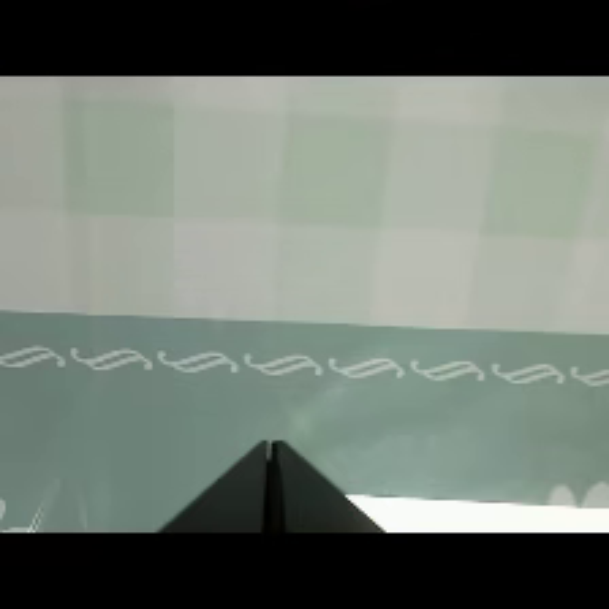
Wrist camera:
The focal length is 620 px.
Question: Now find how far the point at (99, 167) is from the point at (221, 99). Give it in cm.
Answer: The direct distance between the point at (221, 99) and the point at (99, 167) works out to 5.3 cm.

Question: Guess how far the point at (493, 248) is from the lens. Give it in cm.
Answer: The distance between the camera and the point at (493, 248) comes out to 26.2 cm.

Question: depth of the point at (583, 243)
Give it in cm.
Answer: In camera coordinates, the point at (583, 243) has a depth of 26.5 cm.

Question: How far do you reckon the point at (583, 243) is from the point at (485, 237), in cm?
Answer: Between the point at (583, 243) and the point at (485, 237), the distance is 4.3 cm.

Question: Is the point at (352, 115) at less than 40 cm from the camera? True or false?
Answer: True.

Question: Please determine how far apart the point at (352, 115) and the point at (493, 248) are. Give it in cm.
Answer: The segment joining the point at (352, 115) and the point at (493, 248) has a length of 8.2 cm.

